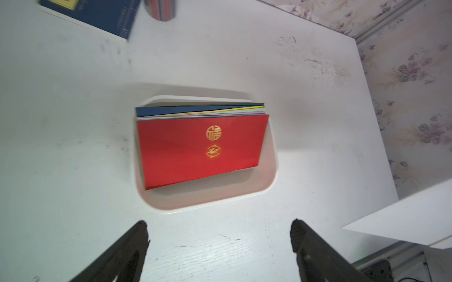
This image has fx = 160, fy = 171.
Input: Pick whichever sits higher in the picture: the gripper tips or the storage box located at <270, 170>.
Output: The storage box located at <270, 170> is higher in the picture.
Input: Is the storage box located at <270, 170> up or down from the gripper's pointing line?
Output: You'd move down.
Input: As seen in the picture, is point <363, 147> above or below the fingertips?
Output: In the picture, point <363, 147> is above the fingertips.
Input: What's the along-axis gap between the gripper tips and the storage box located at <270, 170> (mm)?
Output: Still 188 mm.
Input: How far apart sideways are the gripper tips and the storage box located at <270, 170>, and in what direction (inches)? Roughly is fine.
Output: 4 in to the right.
